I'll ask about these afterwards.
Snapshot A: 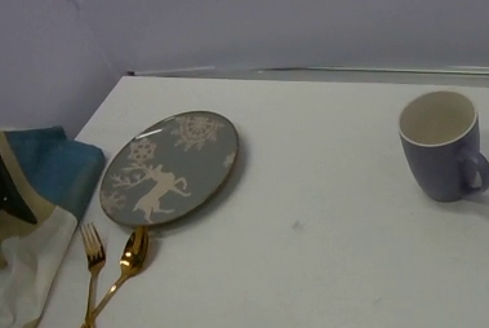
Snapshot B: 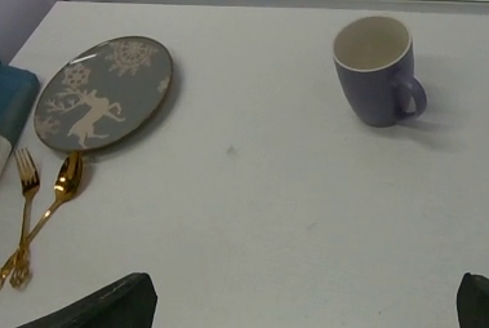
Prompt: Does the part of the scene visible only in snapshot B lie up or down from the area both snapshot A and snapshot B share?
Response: Down.

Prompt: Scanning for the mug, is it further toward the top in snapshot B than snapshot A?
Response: Yes.

